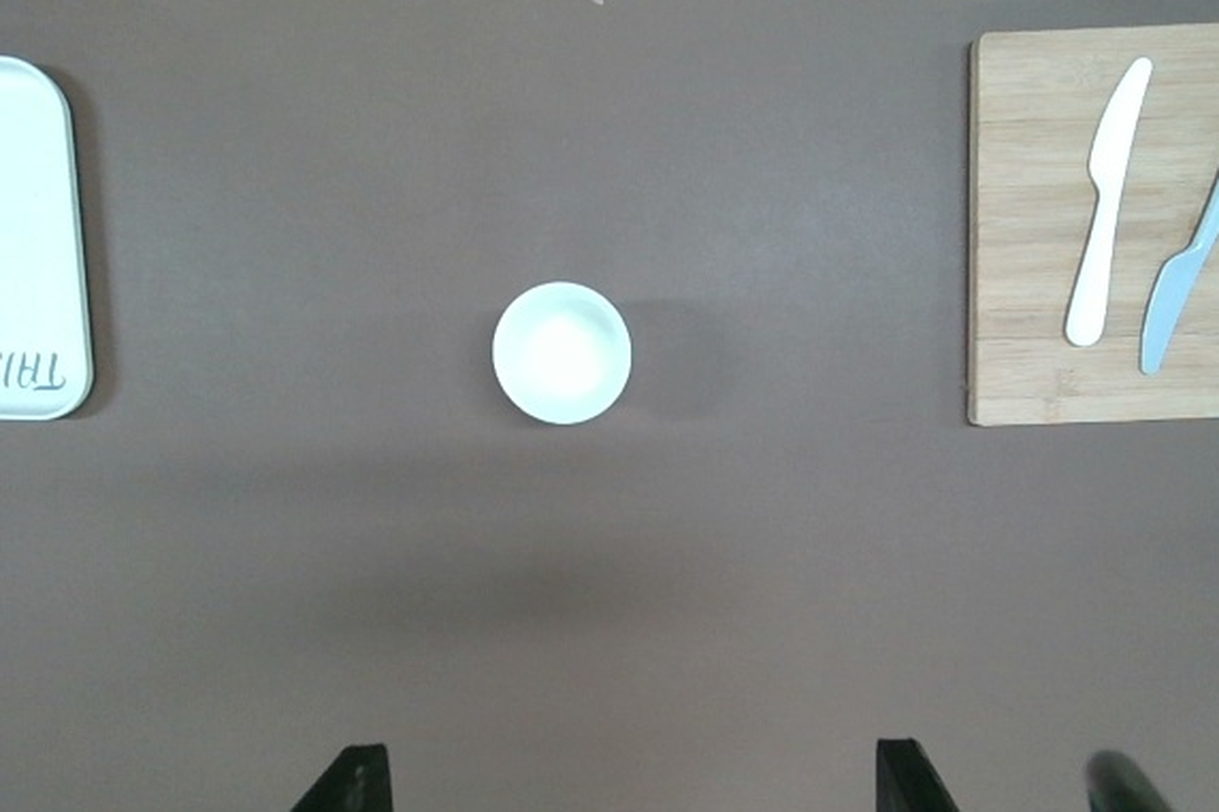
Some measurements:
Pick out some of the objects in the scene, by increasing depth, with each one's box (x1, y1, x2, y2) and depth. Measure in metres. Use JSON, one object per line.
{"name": "white bowl", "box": [492, 281, 631, 424], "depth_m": 0.493}
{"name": "white knife", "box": [1066, 58, 1153, 347], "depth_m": 0.498}
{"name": "white tray", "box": [0, 55, 94, 420], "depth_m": 0.525}

